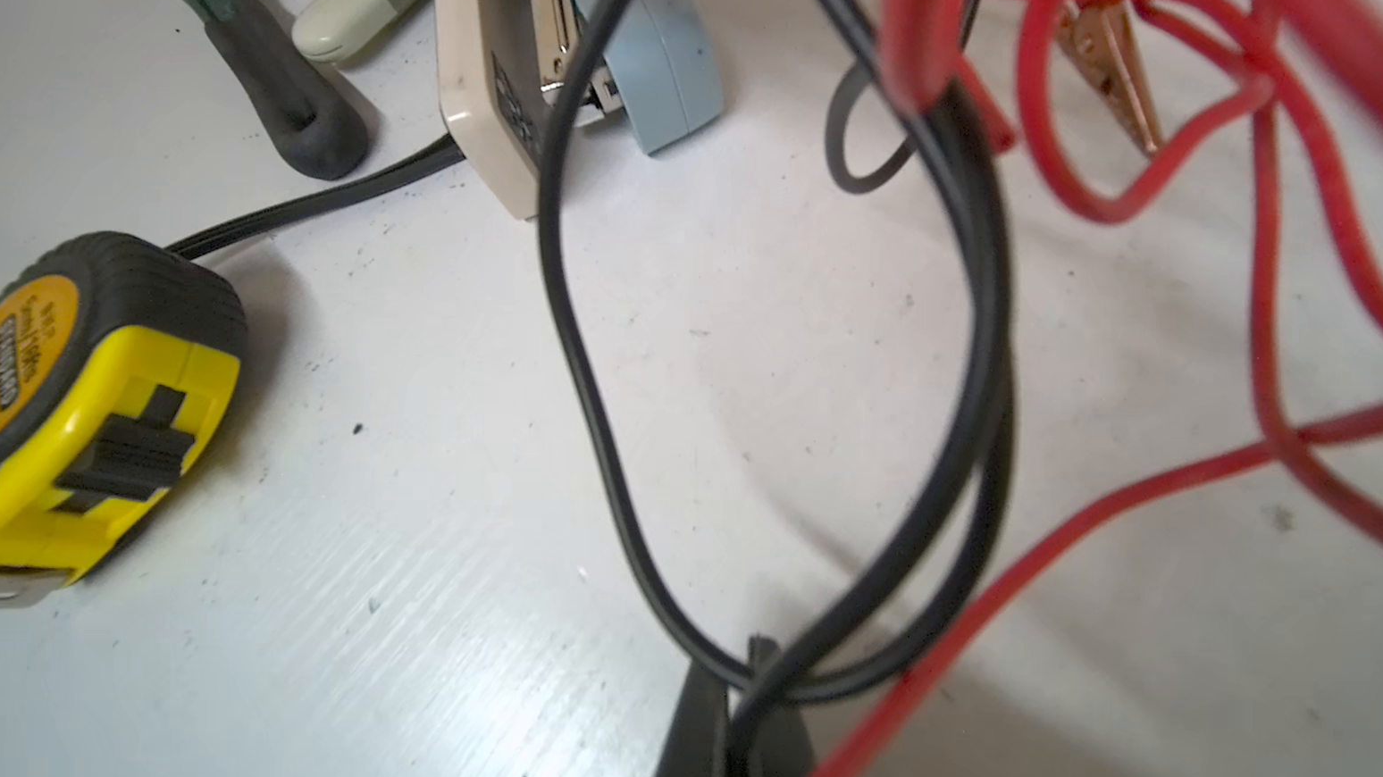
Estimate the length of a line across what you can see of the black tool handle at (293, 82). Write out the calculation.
True size ≈ 2.3 cm
Edges: (258, 114), (313, 66)
Size in the image = √((313 - 258)² + (114 - 66)²) = 73 px
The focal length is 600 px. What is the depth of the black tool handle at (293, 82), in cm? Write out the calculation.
Distance = focal length · true size / size in the image = 600 · 2.3 / 73 = 18.9 cm
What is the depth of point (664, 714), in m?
0.111
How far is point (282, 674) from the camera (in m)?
0.130
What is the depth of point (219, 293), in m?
0.162
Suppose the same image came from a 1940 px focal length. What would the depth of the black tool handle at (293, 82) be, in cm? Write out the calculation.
Distance = focal length · true size / size in the image = 1940 · 2.3 / 73 = 61.1 cm
